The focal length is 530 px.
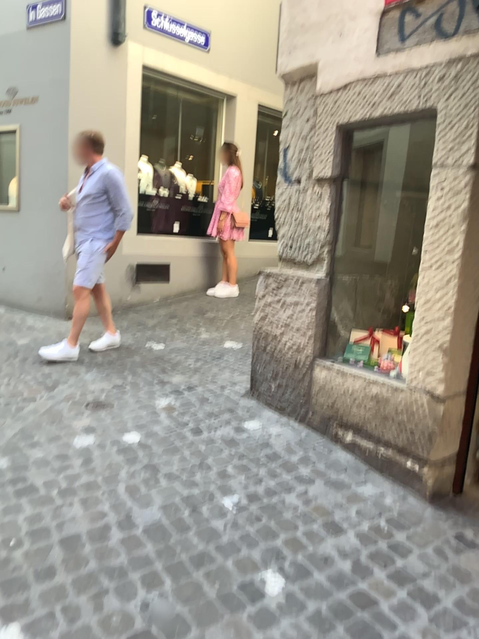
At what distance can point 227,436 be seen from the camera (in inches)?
114

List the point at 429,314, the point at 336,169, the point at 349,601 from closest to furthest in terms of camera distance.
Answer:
1. the point at 349,601
2. the point at 429,314
3. the point at 336,169

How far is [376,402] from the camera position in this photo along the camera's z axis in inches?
104

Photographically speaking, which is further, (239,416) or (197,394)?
(197,394)

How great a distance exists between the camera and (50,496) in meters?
2.25

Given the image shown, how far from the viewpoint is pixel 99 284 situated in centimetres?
423

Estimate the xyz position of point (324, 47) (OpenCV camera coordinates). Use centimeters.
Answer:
(44, -142, 279)

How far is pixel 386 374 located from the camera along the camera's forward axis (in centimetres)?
294

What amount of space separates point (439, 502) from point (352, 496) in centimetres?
43

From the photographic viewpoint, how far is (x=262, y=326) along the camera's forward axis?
3.32 metres

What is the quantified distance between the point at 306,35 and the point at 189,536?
8.41ft

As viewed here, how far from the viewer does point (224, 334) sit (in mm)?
4883

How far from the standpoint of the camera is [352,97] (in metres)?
2.70

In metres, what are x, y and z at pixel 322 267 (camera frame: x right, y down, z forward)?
(0.45, -0.28, 2.96)

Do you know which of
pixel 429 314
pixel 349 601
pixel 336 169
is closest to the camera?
pixel 349 601

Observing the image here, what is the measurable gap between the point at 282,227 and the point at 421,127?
94 centimetres

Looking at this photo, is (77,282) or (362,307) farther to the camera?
(77,282)

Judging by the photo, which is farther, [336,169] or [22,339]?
[22,339]

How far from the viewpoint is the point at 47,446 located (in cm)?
268

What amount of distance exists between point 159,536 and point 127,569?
20 centimetres

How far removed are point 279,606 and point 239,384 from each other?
1985 millimetres

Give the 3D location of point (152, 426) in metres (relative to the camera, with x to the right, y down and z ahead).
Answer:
(-0.49, 0.61, 2.96)

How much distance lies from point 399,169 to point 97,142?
235 cm
